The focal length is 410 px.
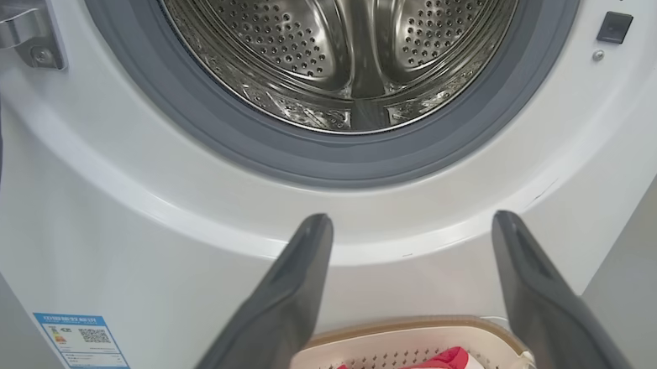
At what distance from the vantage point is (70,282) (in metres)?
0.428

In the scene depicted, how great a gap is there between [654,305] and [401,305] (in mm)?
548

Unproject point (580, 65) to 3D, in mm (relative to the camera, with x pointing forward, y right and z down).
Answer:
(293, 199, -95)

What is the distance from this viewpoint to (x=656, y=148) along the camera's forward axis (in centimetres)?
29.6

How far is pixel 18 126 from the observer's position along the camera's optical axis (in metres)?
0.335

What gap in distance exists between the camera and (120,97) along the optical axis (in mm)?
347

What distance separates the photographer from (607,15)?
270mm

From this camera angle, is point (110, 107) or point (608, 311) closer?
point (110, 107)

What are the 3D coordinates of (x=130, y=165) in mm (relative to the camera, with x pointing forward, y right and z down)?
(384, -165, -16)

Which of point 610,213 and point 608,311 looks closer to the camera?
point 610,213

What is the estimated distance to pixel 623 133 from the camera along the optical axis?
300mm

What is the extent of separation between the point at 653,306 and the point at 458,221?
0.560 m

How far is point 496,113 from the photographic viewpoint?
0.322 meters

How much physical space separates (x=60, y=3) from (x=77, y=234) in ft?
0.627

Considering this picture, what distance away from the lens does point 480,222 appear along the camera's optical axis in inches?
14.74

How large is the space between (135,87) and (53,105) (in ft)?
0.189

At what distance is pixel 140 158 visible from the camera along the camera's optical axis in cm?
38.2

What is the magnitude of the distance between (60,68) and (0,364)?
1.118ft

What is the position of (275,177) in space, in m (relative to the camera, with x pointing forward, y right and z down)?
(0.382, -0.046, -0.006)

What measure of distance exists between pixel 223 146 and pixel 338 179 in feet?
0.330
